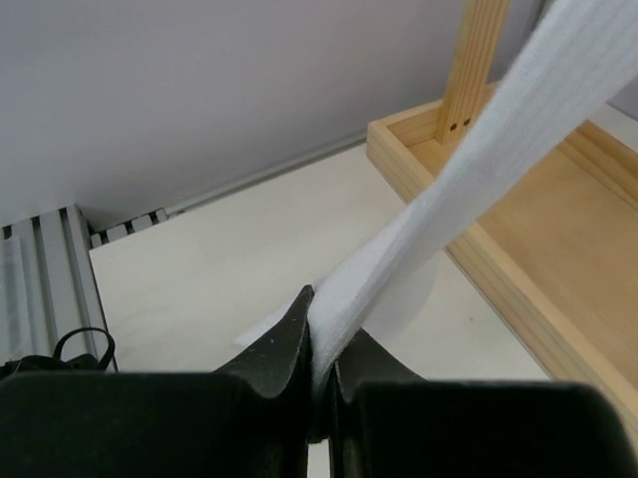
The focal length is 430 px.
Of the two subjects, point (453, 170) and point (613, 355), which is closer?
point (453, 170)

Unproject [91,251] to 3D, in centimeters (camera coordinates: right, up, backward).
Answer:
(-24.6, -1.3, -46.1)

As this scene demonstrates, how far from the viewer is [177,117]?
1.614ft

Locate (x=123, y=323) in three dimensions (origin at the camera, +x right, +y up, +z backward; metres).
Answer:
(-0.184, -0.080, -0.403)

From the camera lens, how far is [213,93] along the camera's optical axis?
1.617 feet

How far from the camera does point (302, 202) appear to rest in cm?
49.4

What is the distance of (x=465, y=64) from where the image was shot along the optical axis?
1.498 feet

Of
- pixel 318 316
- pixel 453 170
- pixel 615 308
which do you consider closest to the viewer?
pixel 453 170

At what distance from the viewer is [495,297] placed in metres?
0.386

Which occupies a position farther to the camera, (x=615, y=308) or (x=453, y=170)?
(x=615, y=308)

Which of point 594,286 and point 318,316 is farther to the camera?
point 594,286

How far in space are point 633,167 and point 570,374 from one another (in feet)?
0.867

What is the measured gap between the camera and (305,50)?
510 millimetres

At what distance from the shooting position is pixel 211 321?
40.1 cm

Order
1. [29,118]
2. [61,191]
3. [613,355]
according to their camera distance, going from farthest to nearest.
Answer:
[61,191] > [29,118] > [613,355]

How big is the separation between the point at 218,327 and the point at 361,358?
332 mm

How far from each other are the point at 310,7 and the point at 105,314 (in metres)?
0.394

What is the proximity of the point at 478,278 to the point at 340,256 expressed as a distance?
13.8cm

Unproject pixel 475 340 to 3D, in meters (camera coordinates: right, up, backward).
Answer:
(0.141, -0.091, -0.377)

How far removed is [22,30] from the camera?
371 mm

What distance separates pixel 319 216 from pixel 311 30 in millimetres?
222

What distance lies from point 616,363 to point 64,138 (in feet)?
1.885

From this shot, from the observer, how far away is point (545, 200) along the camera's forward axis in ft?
1.554
